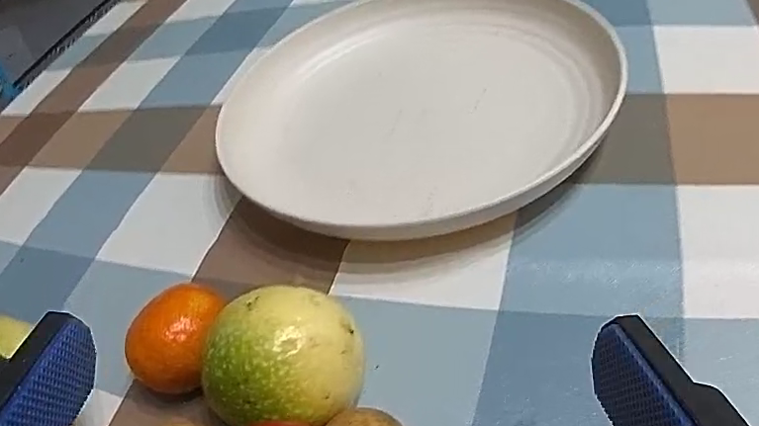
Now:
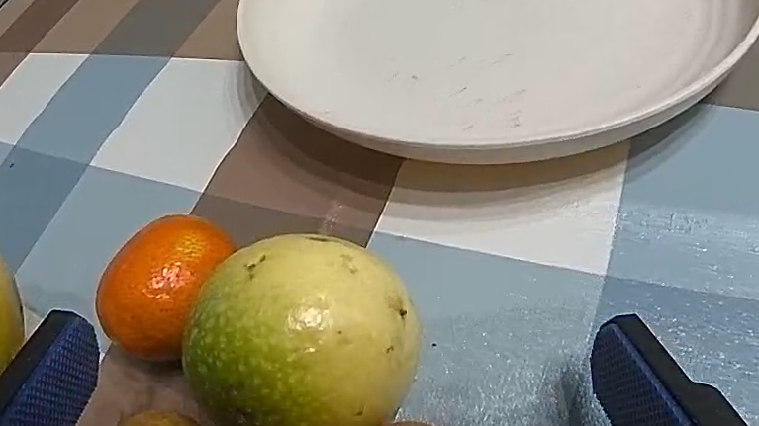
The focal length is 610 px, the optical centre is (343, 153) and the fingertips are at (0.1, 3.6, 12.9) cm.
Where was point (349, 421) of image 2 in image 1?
[320, 404]
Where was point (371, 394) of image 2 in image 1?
[334, 383]
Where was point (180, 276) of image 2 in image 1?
[193, 322]
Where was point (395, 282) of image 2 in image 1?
[345, 313]
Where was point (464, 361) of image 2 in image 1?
[398, 376]
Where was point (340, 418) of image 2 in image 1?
[314, 401]
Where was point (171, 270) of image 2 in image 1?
[186, 318]
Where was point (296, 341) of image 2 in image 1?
[283, 347]
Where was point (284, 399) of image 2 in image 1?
[276, 387]
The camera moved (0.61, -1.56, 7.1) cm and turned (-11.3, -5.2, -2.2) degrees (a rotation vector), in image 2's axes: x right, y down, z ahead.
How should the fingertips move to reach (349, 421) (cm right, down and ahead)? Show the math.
Match in image 1: (320, 404)
Lens distortion: significant, but it mostly cancels in the depth
Without the rotation = (320, 404) rotated by (11.3, 5.2, 2.2) degrees = (368, 272)
Disparity in y = 272 - 421 = -149 px
Pixels from centre = 272 - 153 = 119 px
Depth = (focal length · move down - pixels from centre · move ahead) / disparity = (610 · (-1.56) - 119 · 7.1) / (-149) = (-951.6 - 844.9) / (-149) = -1796.5 / (-149) = 12.1 cm
Right of the camera ≈ 0.1 cm
Down from the camera ≈ 5.7 cm
From the fingertips = (right, down, depth) - fingertips = (0.1, 5.7, 12.1) - (0.1, 3.6, 12.9) = (0.0, 2.1, -0.8) cm
Between the fingers? no
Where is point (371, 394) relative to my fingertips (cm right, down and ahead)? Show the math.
Match in image 1: (334, 383)
Lens distortion: small
Without the rotation = (334, 383) rotated by (11.3, 5.2, 2.2) degrees = (382, 254)
Disparity in y = 254 - 394 = -140 px
Pixels from centre = 254 - 153 = 101 px
Depth = (focal length · move down - pixels from centre · move ahead) / disparity = (610 · (-1.56) - 101 · 7.1) / (-140) = (-951.6 - 717.1) / (-140) = -1668.7 / (-140) = 11.9 cm
Right of the camera ≈ 0.6 cm
Down from the camera ≈ 5.0 cm
From the fingertips = (right, down, depth) - fingertips = (0.6, 5.0, 11.9) - (0.1, 3.6, 12.9) = (0.5, 1.4, -1.0) cm
Between the fingers? maybe
